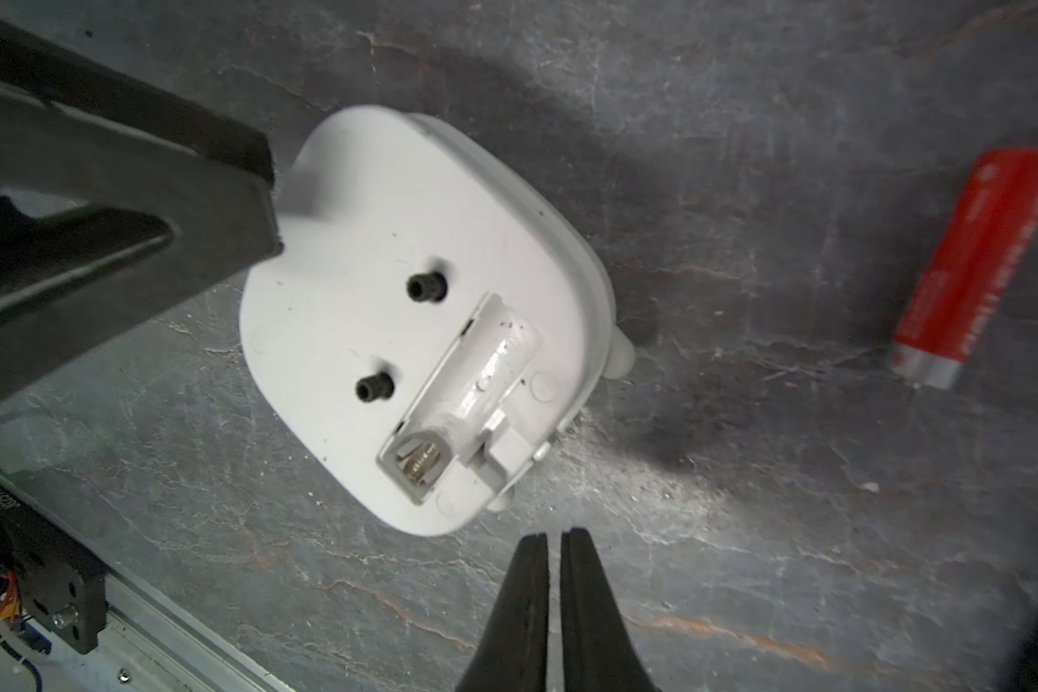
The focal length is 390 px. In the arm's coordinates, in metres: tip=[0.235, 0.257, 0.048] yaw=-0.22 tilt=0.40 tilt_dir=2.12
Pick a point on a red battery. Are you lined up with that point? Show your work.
Red battery: pixel (1010, 192)
Going straight down, the gripper lands at: (590, 481)
Error right in the image ≈ 0.088 m
Error up in the image ≈ 0.081 m
Image right, in the arm's axes = (cos(yaw), sin(yaw)) = (cos(-0.22), sin(-0.22)) = (0.976, -0.218)
Image up, in the arm's axes = (-sin(yaw), cos(yaw)) = (0.218, 0.976)
Move = error right × image right + error up × image up = 0.088 × (0.976, -0.218) + 0.081 × (0.218, 0.976) = (0.104, 0.060) m
Goal = tip + move = (0.235, 0.257) + (0.104, 0.060) = (0.339, 0.317) m
Length of the move = √(0.104² + 0.060²) = 0.120 m
Lined up (within 0.02 m)? 0.120 ≥ 0.02, so no
